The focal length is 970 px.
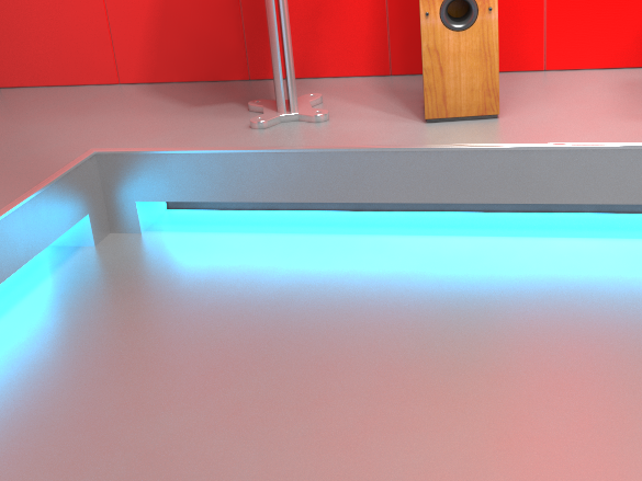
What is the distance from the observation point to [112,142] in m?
2.82

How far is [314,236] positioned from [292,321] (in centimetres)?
51

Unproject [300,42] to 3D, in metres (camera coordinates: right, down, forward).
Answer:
(-0.07, -0.67, 3.30)

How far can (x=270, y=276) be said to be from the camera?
2464mm

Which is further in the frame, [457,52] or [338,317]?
[457,52]

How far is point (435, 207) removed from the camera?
9.11 feet

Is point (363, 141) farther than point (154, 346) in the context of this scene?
Yes

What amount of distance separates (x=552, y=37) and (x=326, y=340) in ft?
4.84

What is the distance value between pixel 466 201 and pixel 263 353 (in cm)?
75

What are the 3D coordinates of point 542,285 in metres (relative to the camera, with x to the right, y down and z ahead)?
(0.52, 0.11, 2.28)

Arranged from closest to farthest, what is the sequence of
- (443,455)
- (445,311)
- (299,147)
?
1. (443,455)
2. (445,311)
3. (299,147)

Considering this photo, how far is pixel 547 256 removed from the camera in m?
2.42

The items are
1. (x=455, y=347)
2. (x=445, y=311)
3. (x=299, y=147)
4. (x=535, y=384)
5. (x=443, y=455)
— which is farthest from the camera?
(x=299, y=147)

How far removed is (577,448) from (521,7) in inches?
70.1

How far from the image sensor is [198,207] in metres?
2.97

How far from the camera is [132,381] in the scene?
2030 millimetres

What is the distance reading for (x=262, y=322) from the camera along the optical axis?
7.32 ft

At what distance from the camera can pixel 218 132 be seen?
9.27 feet

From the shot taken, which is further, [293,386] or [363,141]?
[363,141]

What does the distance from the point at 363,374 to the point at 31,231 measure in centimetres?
99

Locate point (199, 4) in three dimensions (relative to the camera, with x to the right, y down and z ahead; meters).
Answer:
(-0.42, -0.80, 3.34)

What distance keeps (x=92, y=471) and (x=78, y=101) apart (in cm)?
189

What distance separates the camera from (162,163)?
8.91ft
